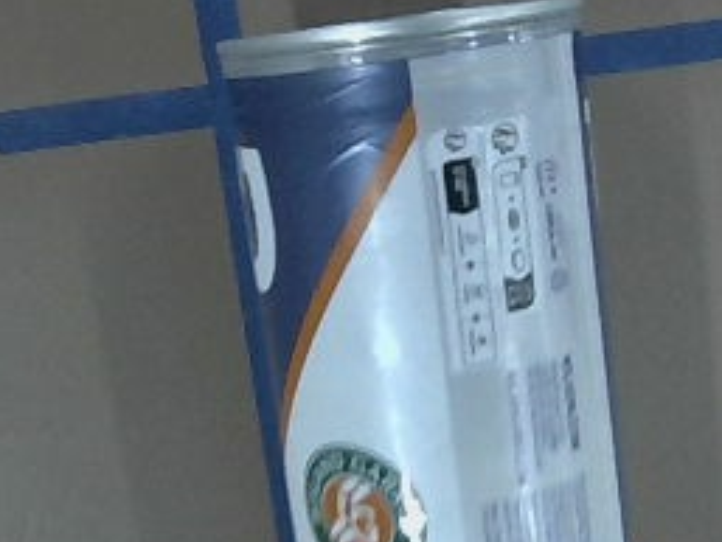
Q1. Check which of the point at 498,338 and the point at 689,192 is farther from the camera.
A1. The point at 689,192

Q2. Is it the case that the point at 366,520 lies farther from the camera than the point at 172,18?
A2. No

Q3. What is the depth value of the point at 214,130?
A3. 31.2 centimetres

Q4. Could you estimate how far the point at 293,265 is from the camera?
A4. 25.6 centimetres

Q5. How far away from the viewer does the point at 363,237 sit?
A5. 24.6 centimetres

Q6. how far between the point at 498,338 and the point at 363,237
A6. 3.3 centimetres

